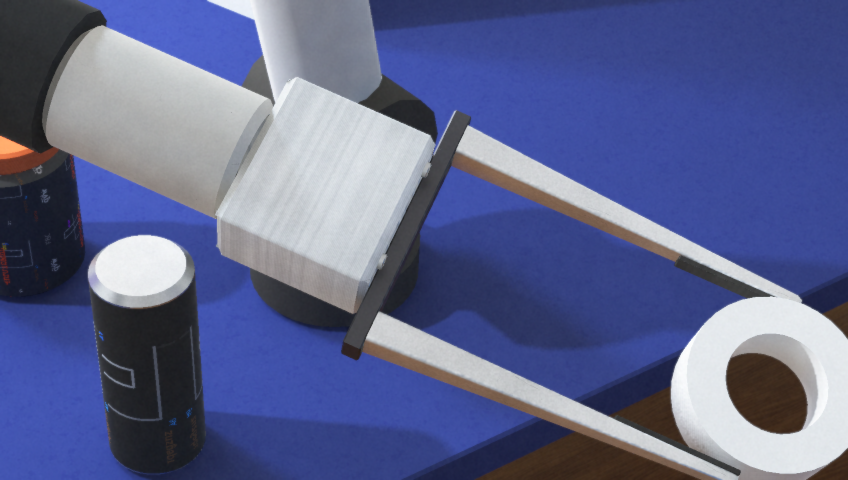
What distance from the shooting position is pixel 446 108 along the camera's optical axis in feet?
3.723

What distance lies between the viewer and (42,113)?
496mm

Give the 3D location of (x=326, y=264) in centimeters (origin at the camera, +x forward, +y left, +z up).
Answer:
(47.9, 2.9, -0.7)

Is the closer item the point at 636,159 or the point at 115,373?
the point at 115,373

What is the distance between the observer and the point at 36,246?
94.3 centimetres

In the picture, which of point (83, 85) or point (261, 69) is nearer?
point (83, 85)

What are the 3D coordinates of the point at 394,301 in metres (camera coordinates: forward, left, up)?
(0.968, 0.018, -0.037)

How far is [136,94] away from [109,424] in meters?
0.408

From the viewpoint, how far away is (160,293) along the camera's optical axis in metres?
0.788

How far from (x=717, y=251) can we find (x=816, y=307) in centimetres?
7.2

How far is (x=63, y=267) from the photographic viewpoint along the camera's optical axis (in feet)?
3.176

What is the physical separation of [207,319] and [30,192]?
13.0 cm

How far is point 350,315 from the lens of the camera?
95.5 cm

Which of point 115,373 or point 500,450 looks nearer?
point 115,373

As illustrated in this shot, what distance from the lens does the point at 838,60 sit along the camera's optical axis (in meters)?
1.202

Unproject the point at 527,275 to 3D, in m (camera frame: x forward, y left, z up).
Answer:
(1.008, -0.065, -0.022)

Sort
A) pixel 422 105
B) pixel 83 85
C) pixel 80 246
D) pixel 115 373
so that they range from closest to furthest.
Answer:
pixel 83 85, pixel 115 373, pixel 422 105, pixel 80 246

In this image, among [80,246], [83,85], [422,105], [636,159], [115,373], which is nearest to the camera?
[83,85]

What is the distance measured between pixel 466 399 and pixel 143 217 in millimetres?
255

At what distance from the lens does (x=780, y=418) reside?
185.9 cm

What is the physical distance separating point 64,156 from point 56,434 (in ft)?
0.529

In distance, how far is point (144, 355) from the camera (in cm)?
80.7

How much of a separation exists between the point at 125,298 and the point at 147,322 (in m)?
0.017
